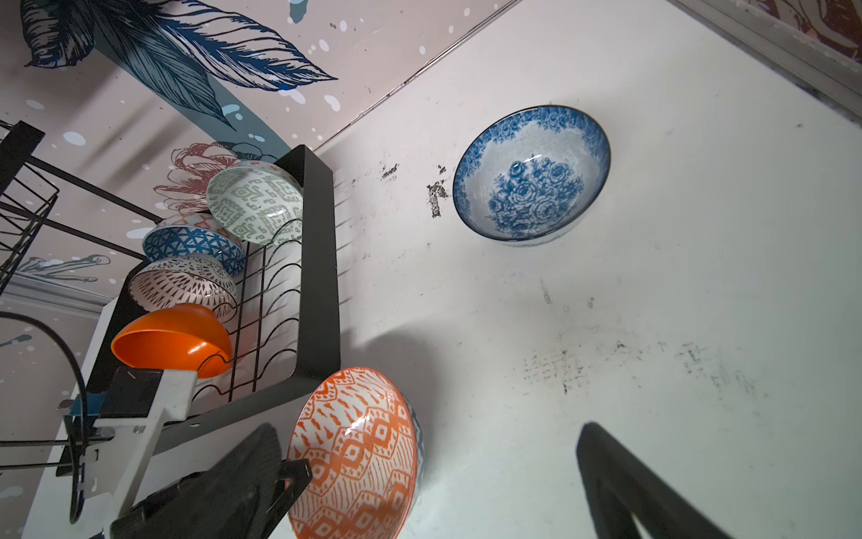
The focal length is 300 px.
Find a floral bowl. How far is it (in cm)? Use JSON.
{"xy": [531, 174], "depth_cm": 28.2}
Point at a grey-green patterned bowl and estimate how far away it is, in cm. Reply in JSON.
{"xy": [252, 193], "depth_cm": 41.7}
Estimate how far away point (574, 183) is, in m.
0.26
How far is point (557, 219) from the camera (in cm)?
25.3
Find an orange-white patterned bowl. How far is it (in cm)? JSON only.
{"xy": [354, 433], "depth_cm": 26.7}
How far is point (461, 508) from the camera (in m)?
0.22
